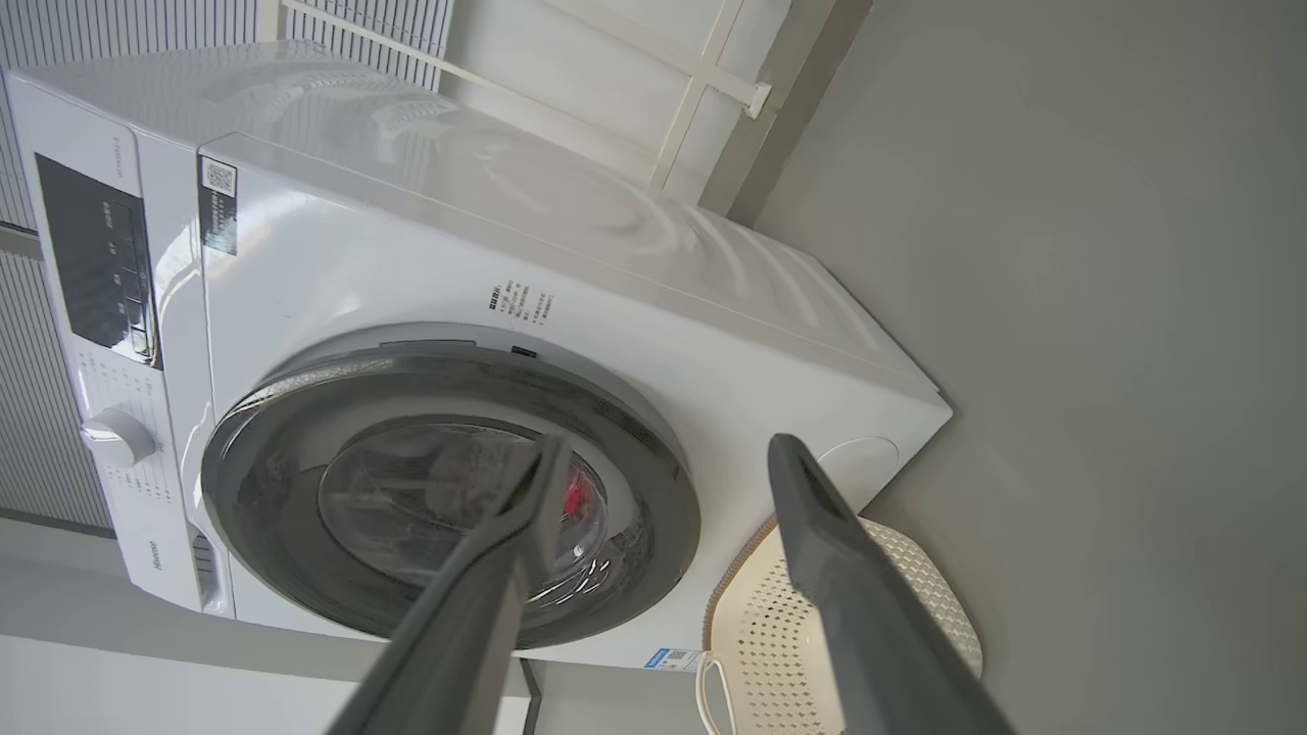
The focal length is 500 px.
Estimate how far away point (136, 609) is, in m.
1.489
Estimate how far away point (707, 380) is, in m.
0.464
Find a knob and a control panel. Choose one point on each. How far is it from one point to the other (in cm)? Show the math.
Knob: pixel (118, 438), depth ≈ 42.2 cm
Control panel: pixel (103, 265), depth ≈ 34.8 cm
Offset across the image ≈ 14.8 cm
Depth offset = 42.2 − 34.8 = 7.4 cm
Total distance = √(offset across the image² + depth offset²) = √(14.8² + 7.4²) = 16.5 cm
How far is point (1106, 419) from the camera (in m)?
0.415
